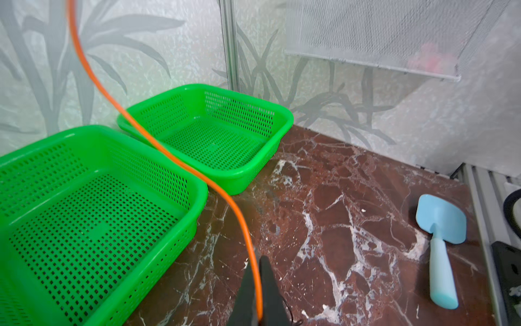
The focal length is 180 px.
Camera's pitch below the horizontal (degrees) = 42
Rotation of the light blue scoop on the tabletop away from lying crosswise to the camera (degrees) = 53
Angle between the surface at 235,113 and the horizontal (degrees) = 78
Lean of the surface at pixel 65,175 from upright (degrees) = 13
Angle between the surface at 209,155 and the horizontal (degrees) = 1
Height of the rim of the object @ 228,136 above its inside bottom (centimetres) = 9.1
